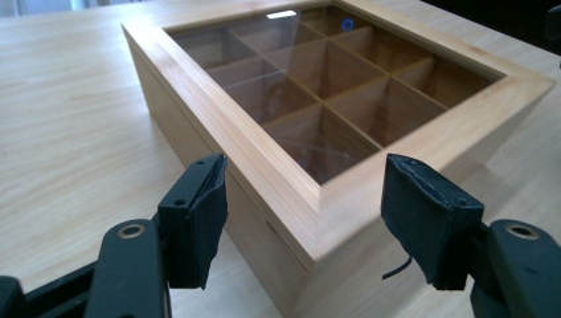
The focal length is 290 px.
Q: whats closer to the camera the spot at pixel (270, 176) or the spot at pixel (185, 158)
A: the spot at pixel (270, 176)
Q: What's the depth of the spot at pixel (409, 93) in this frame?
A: 20.9 cm
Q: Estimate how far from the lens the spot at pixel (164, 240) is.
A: 6.8 cm
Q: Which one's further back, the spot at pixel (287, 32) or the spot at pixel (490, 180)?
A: the spot at pixel (287, 32)
